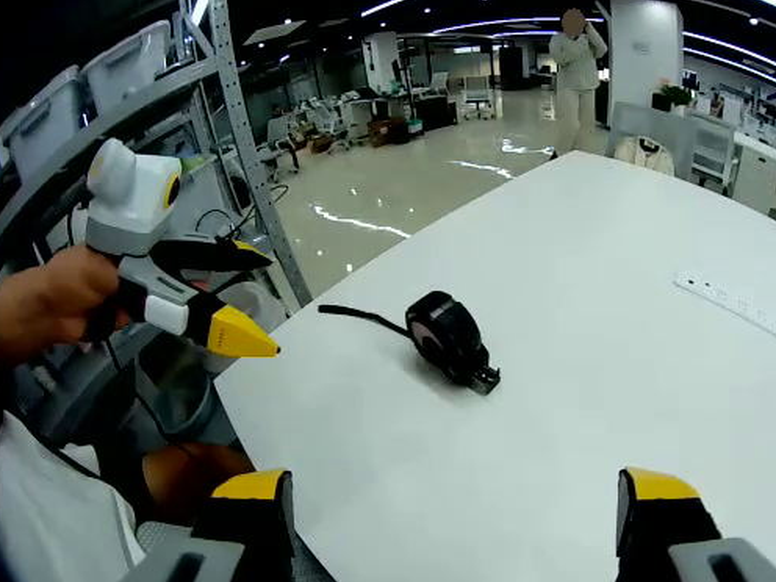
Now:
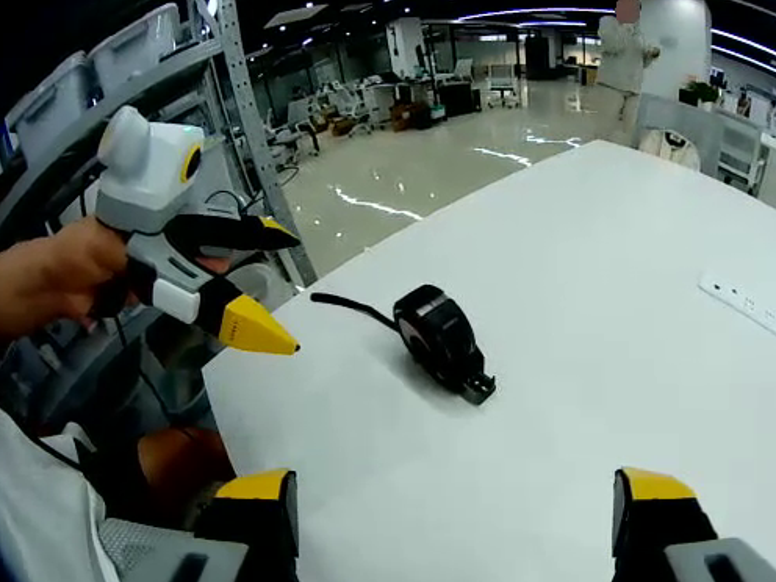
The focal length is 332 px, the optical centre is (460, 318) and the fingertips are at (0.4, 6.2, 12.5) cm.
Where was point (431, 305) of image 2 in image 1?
[441, 309]
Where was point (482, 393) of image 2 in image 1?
[488, 384]
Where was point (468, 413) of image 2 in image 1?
[477, 404]
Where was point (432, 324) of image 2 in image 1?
[444, 325]
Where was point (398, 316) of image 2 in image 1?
[411, 320]
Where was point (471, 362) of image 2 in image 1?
[478, 357]
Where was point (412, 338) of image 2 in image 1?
[424, 339]
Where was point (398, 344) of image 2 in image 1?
[407, 347]
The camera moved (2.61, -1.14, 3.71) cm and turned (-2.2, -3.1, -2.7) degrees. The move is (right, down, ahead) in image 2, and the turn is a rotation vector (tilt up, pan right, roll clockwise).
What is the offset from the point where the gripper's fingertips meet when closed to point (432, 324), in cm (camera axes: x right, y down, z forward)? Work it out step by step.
Match in image 1: (444, 325)
Lens distortion: small
Corrected for the turn = (444, 325) rotated by (2.2, 3.1, 2.7) degrees = (462, 312)
Parallax in x = 462 - 432 = 30 px
Pixels from centre = 462 - 460 = 2 px
Depth = (focal length * move right - pixels from centre * move ahead) / parallax = (332 * 2.61 - 2 * 3.71) / 30 = (866.52 - 7.42) / 30 = 859.1 / 30 = 28.6 cm
Right of the camera = (x - centre x) * depth / focal length = (432 - 460) * 28.6 / 332 = -2.4 cm
Down from the camera = (y - centre y) * depth / focal length = (324 - 318) * 28.6 / 332 = 0.5 cm
Offset = (right, down, depth) - fingertips = (-2.4, 0.5, 28.6) - (0.4, 6.2, 12.5) = (-2.8, -5.7, 16.1) cm
If I closed now, would that point be between the fingertips? no
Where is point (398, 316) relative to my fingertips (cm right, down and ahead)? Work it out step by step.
Match in image 1: (411, 320)
Lens distortion: small
Corrected for the turn = (411, 320) rotated by (2.2, 3.1, 2.7) degrees = (429, 305)
Parallax in x = 429 - 398 = 31 px
Pixels from centre = 429 - 460 = -31 px
Depth = (focal length * move right - pixels from centre * move ahead) / parallax = (332 * 2.61 - (-31) * 3.71) / 31 = (866.52 - (-115.01)) / 31 = 981.53 / 31 = 31.7 cm
Right of the camera = (x - centre x) * depth / focal length = (398 - 460) * 31.7 / 332 = -5.9 cm
Down from the camera = (y - centre y) * depth / focal length = (316 - 318) * 31.7 / 332 = -0.2 cm
Offset = (right, down, depth) - fingertips = (-5.9, -0.2, 31.7) - (0.4, 6.2, 12.5) = (-6.3, -6.4, 19.2) cm
If I closed now, would that point be between the fingertips? no
